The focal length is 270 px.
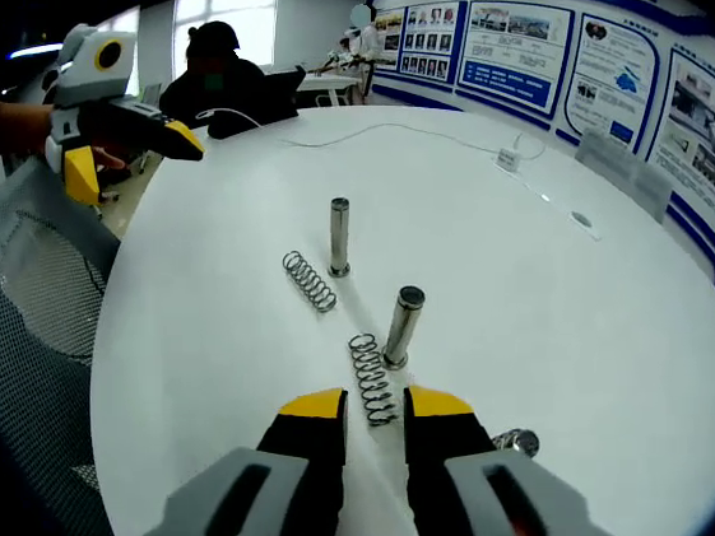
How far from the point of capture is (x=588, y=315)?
173 mm

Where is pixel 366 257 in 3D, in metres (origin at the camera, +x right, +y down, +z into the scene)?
(0.007, -0.008, 0.213)

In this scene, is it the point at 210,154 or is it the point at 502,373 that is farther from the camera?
the point at 210,154

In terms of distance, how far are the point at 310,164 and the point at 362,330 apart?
0.266m

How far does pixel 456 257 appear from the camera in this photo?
219mm

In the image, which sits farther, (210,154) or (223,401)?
(210,154)

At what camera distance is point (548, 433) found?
0.107m

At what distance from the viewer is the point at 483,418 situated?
121mm

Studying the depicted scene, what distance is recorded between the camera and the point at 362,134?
471 millimetres

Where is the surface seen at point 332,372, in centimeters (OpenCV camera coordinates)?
(-1.5, 5.8, 14.2)

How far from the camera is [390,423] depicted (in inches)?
4.77

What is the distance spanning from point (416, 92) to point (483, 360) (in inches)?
143.38

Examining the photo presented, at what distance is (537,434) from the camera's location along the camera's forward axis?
108 mm

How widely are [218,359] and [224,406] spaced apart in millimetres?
31

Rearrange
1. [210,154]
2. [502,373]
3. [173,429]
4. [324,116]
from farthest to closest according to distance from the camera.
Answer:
[324,116]
[210,154]
[502,373]
[173,429]

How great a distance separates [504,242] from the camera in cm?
24.1

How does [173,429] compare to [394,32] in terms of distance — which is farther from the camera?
[394,32]

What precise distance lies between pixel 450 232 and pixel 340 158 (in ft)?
0.687

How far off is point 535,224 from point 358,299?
247mm

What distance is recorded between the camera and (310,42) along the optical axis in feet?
10.340

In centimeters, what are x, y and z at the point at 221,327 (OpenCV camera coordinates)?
(-9.0, 3.9, 15.7)

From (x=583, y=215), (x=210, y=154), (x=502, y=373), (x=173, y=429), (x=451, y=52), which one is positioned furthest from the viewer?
(x=451, y=52)

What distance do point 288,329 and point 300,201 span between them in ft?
0.510
